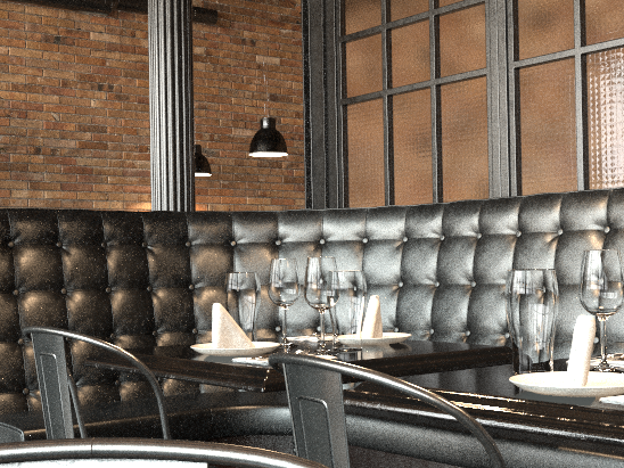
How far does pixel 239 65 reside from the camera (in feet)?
31.6

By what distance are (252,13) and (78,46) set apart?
1868 millimetres

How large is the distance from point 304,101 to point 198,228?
4.22ft

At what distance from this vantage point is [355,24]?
4820 millimetres

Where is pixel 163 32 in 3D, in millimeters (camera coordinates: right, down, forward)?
(-664, -901, 4544)

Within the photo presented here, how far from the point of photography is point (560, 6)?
3.86 metres

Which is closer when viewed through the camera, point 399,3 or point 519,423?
point 519,423

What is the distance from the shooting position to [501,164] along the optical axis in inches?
160

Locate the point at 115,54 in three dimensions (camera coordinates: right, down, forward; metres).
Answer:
(-1.70, -1.56, 8.82)

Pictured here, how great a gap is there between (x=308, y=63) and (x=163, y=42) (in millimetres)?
843

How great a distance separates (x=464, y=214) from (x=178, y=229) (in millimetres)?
1137

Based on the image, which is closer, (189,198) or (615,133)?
(615,133)

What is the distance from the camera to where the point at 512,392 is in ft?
5.64

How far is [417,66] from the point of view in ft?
14.7

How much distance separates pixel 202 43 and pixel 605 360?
7810 millimetres

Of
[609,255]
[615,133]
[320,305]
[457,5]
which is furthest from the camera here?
[457,5]

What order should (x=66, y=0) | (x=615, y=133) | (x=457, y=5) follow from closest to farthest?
(x=615, y=133)
(x=457, y=5)
(x=66, y=0)

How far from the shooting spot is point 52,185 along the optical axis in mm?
8416

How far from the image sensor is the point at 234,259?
4030 mm

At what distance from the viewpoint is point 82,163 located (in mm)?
8599

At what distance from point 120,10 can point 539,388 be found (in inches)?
308

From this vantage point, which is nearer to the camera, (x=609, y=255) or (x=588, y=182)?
(x=609, y=255)

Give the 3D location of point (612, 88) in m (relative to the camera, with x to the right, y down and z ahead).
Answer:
(1.09, -0.53, 3.68)
